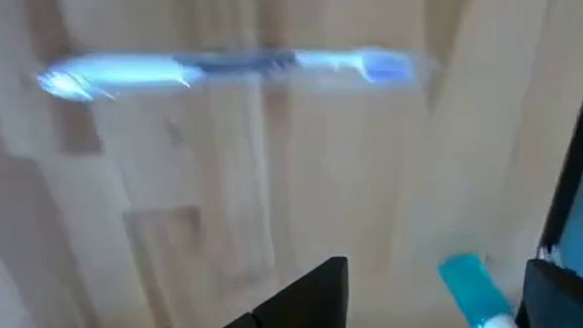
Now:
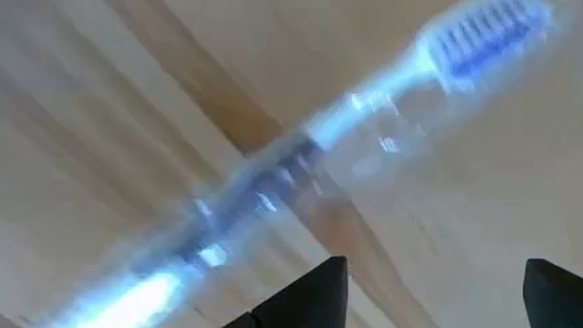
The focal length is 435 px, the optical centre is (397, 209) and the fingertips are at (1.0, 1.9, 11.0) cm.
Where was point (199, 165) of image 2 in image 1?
[236, 30]
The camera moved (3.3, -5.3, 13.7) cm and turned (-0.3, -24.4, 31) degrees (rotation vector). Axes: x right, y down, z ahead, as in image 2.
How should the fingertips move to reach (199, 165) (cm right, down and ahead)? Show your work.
In image 1: (236, 30)
Lens distortion: small
Corrected for the turn = (236, 30) rotated by (0.3, 24.4, -31) degrees = (358, 97)
Disparity in x = 358 − 199 = 159 px
Pixels from centre = 358 − 397 = -39 px
Depth = (focal length × move right − pixels from centre × move ahead) ÷ disparity = (435 × 3.3 − (-39) × 13.7) ÷ 159 = (1435.5 − (-534.3)) ÷ 159 = 1969.8 ÷ 159 = 12.4 cm
Right of the camera = (x − centre x) × depth ÷ focal length = (199 − 397) × 12.4 ÷ 435 = -5.6 cm
Down from the camera = (y − centre y) × depth ÷ focal length = (165 − 209) × 12.4 ÷ 435 = -1.3 cm
Offset = (right, down, depth) − fingertips = (-5.6, -1.3, 12.4) − (1.0, 1.9, 11.0) = (-6.6, -3.2, 1.4) cm
Between the fingers? no
